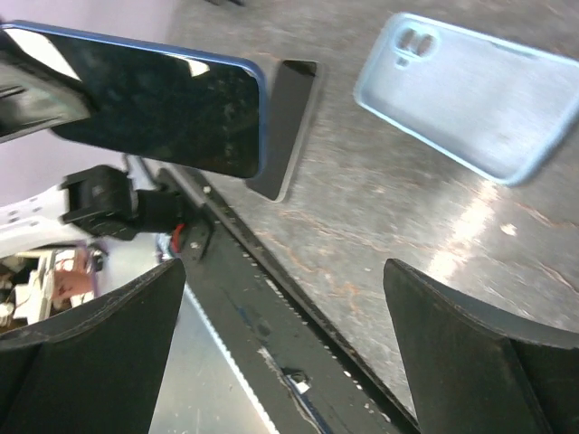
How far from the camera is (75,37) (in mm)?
177

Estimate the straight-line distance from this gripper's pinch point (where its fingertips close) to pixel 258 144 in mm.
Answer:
77

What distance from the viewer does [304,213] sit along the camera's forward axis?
0.353 meters

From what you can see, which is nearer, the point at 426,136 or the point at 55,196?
the point at 426,136

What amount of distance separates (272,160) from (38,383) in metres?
0.331

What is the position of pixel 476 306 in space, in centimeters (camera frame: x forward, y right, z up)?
(9.2, 4.9, -2.3)

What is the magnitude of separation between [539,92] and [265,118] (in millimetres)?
168

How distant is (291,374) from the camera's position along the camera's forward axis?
1.141ft

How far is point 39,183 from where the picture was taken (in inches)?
27.76

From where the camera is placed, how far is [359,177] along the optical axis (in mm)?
306

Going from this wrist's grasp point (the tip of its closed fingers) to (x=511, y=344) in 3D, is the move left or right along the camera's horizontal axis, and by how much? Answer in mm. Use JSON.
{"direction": "right", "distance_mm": 44}

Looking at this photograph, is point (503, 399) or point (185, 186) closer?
point (503, 399)

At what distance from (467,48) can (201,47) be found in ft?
1.339

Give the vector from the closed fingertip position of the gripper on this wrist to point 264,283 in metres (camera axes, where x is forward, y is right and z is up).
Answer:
(0.240, -0.023, -0.051)

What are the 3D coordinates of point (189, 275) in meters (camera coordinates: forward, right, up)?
(0.505, -0.140, -0.082)

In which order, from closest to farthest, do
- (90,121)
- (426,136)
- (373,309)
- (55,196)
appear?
(90,121) < (426,136) < (373,309) < (55,196)

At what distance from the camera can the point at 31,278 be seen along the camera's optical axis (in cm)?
129.7

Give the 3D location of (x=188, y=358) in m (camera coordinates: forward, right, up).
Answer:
(0.499, -0.140, -0.199)

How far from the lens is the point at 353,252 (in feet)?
1.005

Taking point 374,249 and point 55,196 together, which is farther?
point 55,196

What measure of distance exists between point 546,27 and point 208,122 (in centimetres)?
21.0

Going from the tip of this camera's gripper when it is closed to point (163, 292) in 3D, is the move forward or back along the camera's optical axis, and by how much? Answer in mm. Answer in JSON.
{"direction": "back", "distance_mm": 24}

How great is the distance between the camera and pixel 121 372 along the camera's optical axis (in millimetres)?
94

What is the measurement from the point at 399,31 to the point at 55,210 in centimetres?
42.0

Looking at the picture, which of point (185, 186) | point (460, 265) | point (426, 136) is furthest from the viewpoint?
point (185, 186)

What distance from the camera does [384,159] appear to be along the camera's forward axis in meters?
0.289

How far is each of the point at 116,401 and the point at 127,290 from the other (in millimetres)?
30
